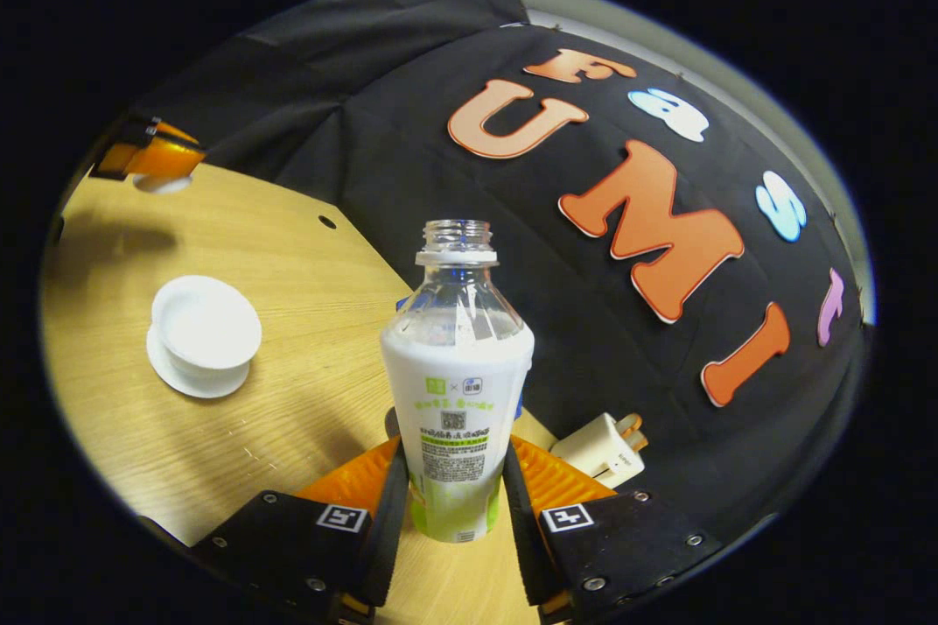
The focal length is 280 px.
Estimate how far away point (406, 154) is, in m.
0.530
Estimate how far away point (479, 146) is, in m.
0.484
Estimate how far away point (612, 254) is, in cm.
42.9
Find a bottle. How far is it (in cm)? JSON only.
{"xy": [456, 337], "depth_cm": 8.4}
